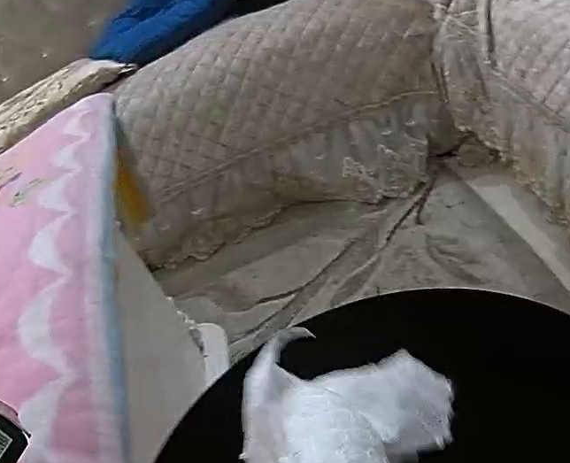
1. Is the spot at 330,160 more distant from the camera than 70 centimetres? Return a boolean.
True
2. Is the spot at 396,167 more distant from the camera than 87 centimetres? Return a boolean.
True
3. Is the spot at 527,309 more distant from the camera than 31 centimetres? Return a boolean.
False
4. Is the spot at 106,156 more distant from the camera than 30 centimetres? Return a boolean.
True
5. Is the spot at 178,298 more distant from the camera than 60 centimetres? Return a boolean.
True
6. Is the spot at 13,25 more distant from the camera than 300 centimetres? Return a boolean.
False
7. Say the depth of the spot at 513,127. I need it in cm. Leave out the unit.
89.4
